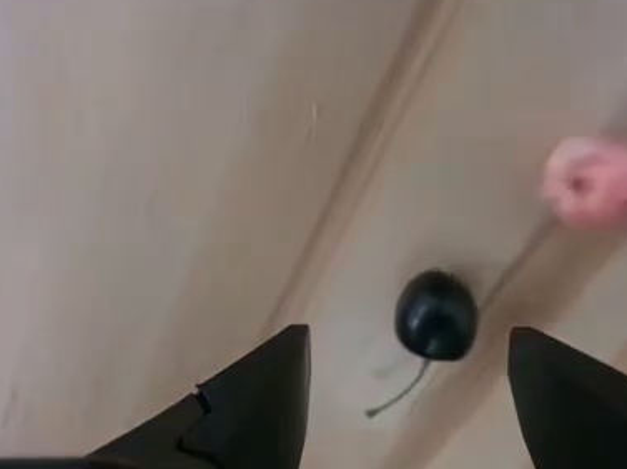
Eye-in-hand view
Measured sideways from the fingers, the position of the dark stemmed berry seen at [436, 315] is 1.0 centimetres to the right.
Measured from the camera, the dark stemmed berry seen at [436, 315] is 14.9 centimetres away.
